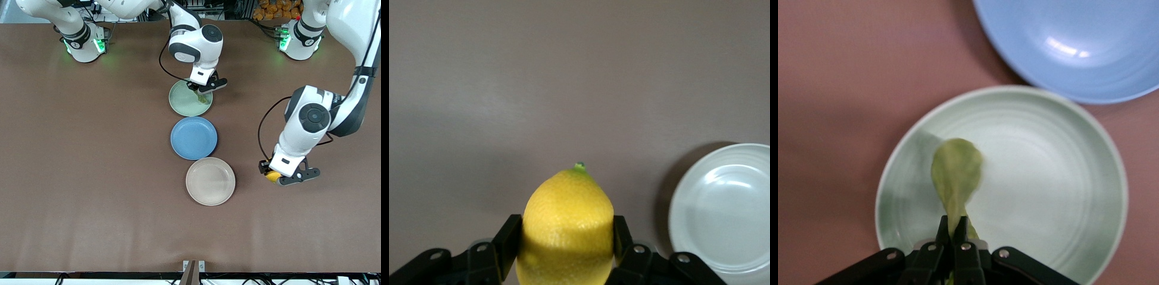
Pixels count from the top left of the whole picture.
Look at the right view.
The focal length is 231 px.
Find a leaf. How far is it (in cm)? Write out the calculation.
Location: (955, 172)
Edge pixels: (950, 236), (959, 138)
Apparent size = sqrt((959 - 950)^2 + (236 - 138)^2) = 98 px
Real size ≈ 6.6 cm
Depth = focal length * real size / apparent size = 231 * 6.6 / 98 = 15.6 cm
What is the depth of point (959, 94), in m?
0.189
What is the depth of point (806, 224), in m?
0.196
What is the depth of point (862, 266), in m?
0.101
